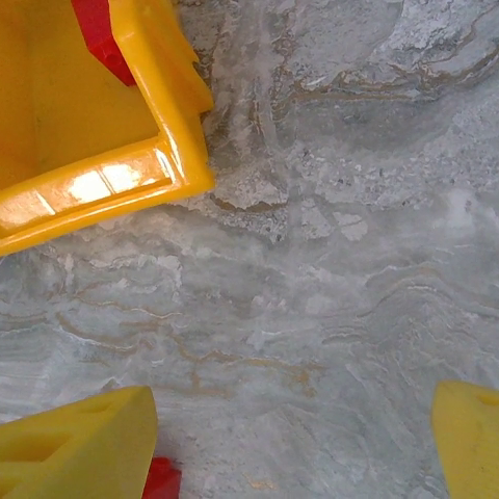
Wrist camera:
how much to nudge the hand left or right for the orange-yellow bin at (64,150)
(Unit: cm) Roughly 12.6 centimeters to the left for the orange-yellow bin at (64,150).
What is the remaining forward travel for the fingers to reach the orange-yellow bin at (64,150)? (Unit: cm) Still 15.9 centimeters.
In its own camera frame, must the tool tip rise or drop to point straight at the orange-yellow bin at (64,150)? The gripper should go up.
